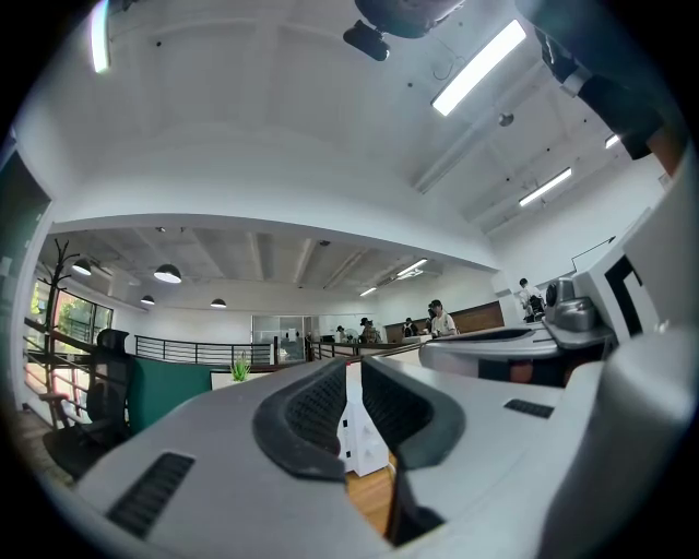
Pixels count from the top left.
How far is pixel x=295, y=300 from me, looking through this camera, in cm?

626 cm

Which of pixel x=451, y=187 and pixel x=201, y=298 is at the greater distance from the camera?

pixel x=201, y=298

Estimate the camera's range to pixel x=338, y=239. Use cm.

173 cm

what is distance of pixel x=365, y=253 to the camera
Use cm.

484 cm

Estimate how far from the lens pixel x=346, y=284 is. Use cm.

666 cm

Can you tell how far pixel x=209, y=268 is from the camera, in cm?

454 cm

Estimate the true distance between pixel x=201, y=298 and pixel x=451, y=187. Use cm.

815 cm

